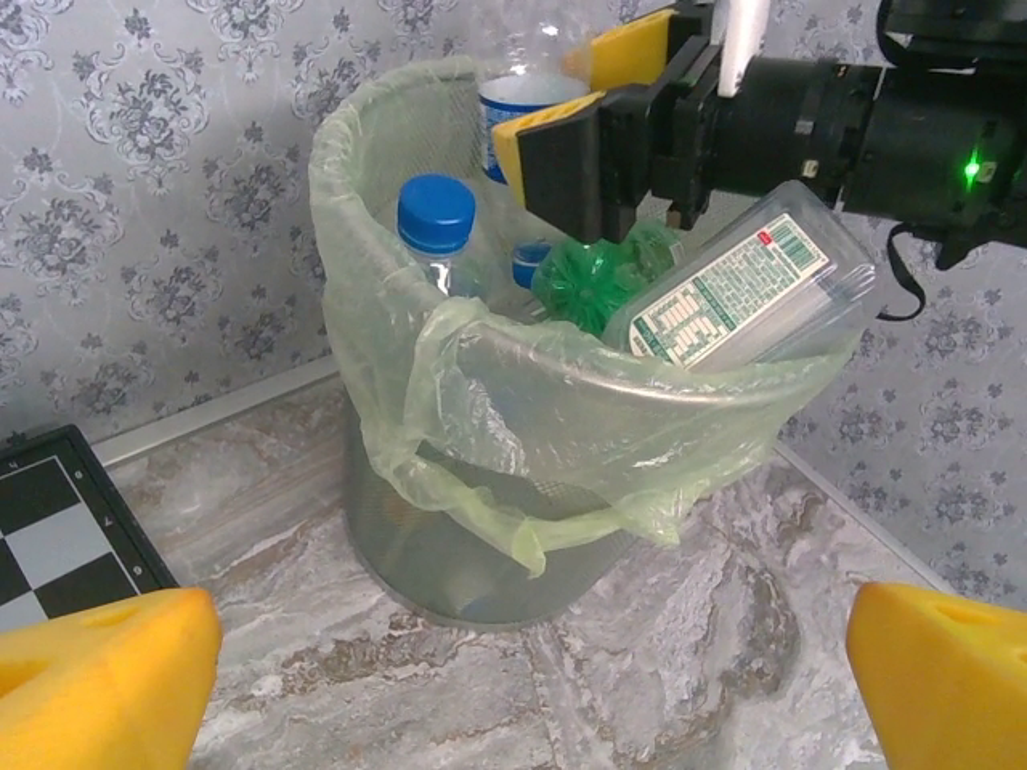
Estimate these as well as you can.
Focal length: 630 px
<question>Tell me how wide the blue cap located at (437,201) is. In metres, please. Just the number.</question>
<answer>0.031</answer>
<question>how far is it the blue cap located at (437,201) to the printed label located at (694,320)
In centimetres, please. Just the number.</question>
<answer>11.5</answer>
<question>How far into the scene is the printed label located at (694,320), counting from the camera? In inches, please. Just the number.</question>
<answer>9.5</answer>
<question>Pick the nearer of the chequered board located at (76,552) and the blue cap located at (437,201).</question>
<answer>blue cap</answer>
